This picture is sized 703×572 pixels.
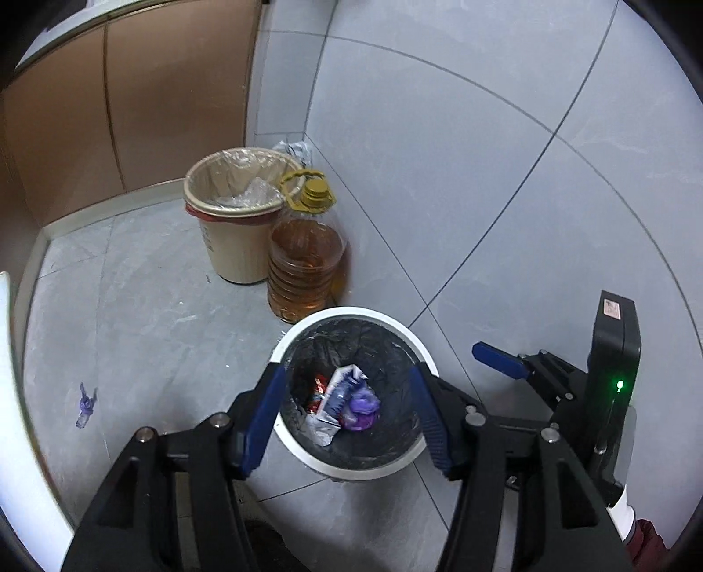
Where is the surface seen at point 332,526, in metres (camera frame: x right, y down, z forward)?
(-0.031, 0.474, 0.408)

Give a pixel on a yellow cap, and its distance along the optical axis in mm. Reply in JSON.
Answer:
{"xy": [316, 192], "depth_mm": 416}

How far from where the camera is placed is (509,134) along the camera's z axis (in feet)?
0.664

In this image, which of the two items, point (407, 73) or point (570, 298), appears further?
point (407, 73)

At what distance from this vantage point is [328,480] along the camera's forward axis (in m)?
0.469

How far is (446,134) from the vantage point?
0.276 metres

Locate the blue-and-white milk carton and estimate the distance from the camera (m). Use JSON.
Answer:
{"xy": [336, 396], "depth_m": 0.452}

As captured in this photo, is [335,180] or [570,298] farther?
[335,180]

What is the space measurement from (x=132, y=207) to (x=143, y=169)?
6.49 inches

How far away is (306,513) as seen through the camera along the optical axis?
1.364 ft

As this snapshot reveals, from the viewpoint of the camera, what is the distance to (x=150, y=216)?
0.735 meters

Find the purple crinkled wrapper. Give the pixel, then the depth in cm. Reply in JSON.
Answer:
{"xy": [363, 407], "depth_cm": 46.1}

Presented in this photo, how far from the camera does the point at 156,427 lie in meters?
0.429

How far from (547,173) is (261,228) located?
0.486 meters

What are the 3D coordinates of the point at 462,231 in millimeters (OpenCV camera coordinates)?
(140, -80, 304)

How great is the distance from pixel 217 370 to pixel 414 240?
492 mm

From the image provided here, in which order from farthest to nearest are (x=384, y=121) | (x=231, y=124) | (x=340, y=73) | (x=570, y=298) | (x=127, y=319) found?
(x=231, y=124) > (x=127, y=319) > (x=340, y=73) > (x=384, y=121) > (x=570, y=298)

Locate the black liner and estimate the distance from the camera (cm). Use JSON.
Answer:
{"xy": [392, 372], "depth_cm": 44.8}

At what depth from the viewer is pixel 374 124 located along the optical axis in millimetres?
393

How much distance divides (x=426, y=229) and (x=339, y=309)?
171 millimetres

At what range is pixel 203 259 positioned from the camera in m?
0.696
